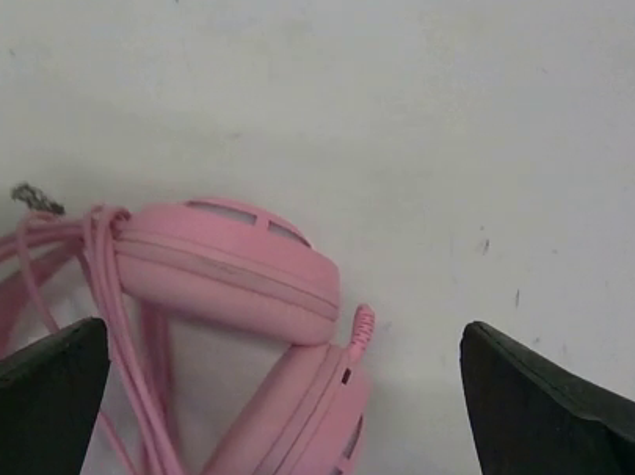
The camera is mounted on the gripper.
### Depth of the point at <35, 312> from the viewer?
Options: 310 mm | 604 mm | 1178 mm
310 mm

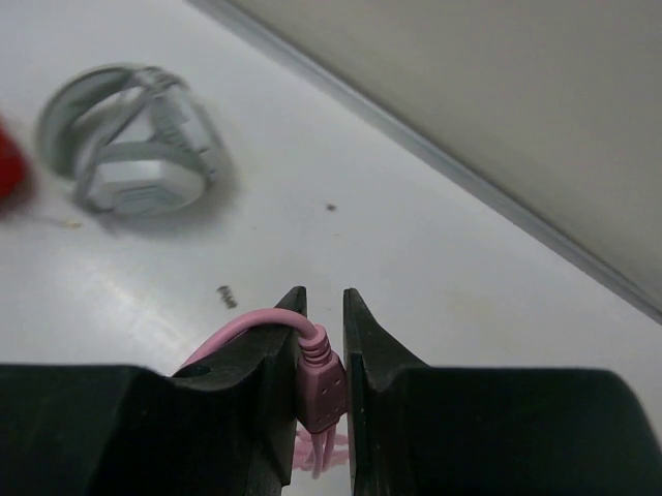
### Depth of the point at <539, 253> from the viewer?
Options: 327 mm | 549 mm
549 mm

